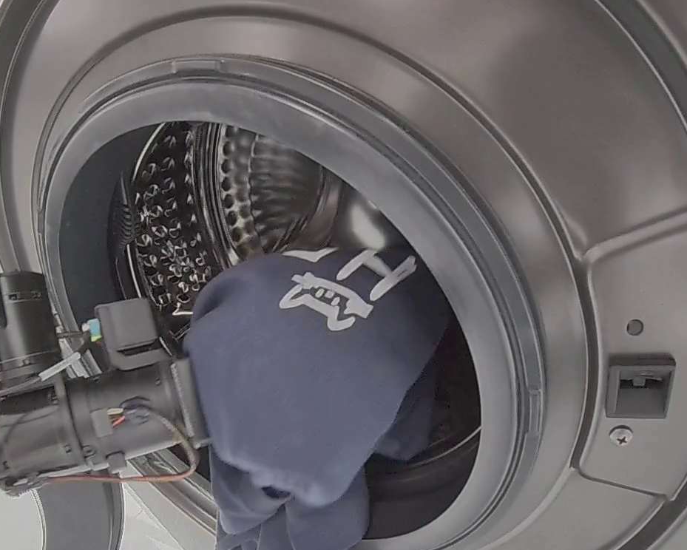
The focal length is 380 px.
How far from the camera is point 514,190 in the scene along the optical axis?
11.1 cm

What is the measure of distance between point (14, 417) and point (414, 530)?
240mm

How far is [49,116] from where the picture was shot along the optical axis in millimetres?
165

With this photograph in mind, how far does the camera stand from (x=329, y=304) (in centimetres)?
16.9

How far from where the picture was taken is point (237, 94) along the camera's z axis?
12.3 cm

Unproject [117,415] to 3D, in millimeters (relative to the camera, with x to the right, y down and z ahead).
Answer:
(-116, 69, 167)

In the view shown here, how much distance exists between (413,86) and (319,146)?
32mm

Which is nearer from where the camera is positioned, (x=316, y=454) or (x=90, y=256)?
(x=316, y=454)

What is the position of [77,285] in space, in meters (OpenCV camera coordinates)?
(-0.185, -0.002, 0.234)

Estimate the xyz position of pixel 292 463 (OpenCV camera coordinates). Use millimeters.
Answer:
(-20, 82, 155)

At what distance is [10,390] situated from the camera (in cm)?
13.8

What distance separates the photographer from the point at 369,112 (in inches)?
4.54

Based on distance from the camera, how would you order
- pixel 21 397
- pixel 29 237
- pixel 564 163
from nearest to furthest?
1. pixel 564 163
2. pixel 21 397
3. pixel 29 237

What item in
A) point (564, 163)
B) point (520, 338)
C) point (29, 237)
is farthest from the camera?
point (29, 237)

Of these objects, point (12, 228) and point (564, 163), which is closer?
point (564, 163)

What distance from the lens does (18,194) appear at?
0.677 feet

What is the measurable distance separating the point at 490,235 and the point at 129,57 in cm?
14.6

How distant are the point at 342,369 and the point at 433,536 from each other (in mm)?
116

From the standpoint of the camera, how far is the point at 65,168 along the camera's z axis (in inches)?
6.68

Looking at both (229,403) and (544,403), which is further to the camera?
(229,403)

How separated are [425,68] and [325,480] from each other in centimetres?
15.5

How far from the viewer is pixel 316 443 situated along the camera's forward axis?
15.5cm

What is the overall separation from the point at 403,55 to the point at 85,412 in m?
0.204
